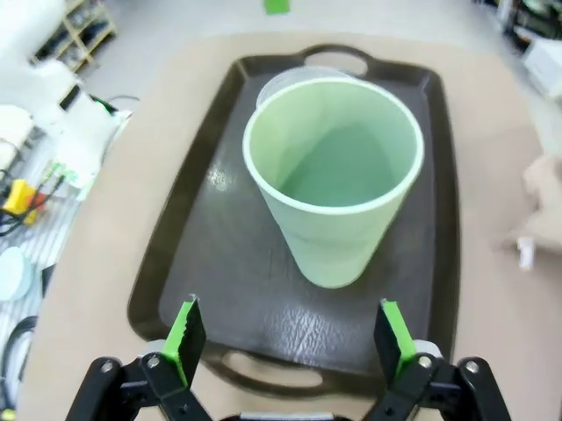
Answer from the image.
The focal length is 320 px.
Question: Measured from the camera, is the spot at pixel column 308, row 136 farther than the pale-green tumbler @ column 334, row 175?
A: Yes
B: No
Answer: B

